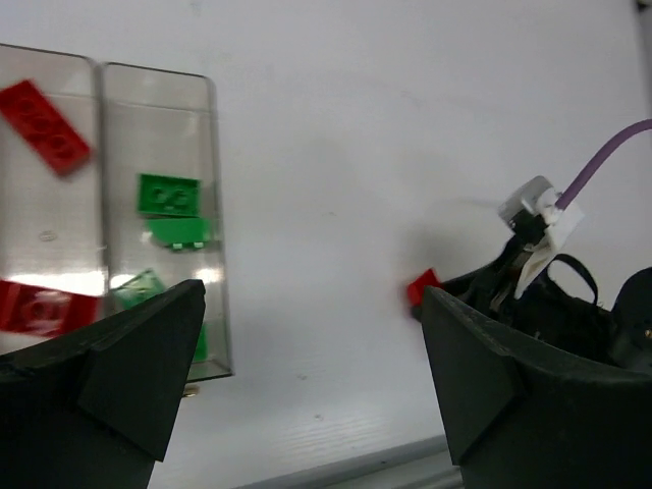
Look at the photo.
Input: Would sliding the red lego at (25, 109) a little leftward in the image bring it nearer to the green lego at (164, 196)?
Output: no
Input: In a left-right flipped copy of this picture, which side would the red lego at (25, 109) be on relative to the green lego at (164, 196), right or left?
Output: right
